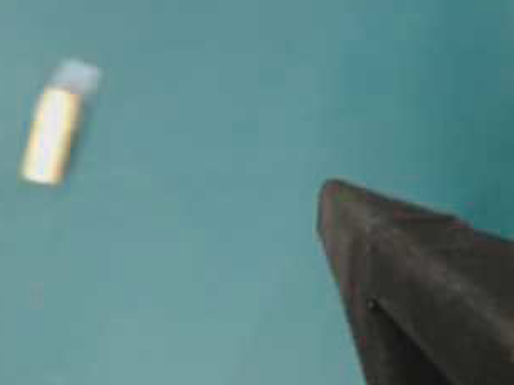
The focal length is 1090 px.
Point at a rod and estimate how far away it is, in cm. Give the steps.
Location: (52, 131)
Endpoints: (34, 182), (80, 61)
Size in the image = √((80 − 34)² + (182 − 61)²) = 129 px
Actual size ≈ 3.6 cm
Distance = focal length × actual size / size in the image = 1090 × 3.6 / 129 = 30.4 cm
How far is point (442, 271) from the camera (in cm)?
11.1
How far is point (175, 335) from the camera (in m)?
0.310
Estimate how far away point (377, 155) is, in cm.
30.8
